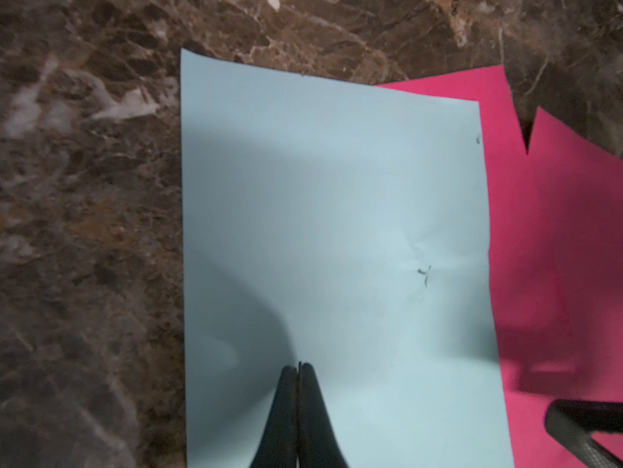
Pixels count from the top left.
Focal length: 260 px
Do you think the surface at x=488, y=374 or the surface at x=282, y=297 is closer to the camera?

surface at x=282, y=297

Give the depth of the surface at x=483, y=421 relative to the camera. (Unit: mm)

126

The surface at x=358, y=270: how much farther than the surface at x=97, y=245? (Unit: mm)

30

Please determine how far apart the surface at x=483, y=421 and the surface at x=282, y=297 are. (Unit: mm)

108

What's the distance from my viewpoint to the surface at x=564, y=176? (Unit: mm)

165

Where along the depth axis is the surface at x=118, y=87, counting from the camera? (Unit: mm)

85

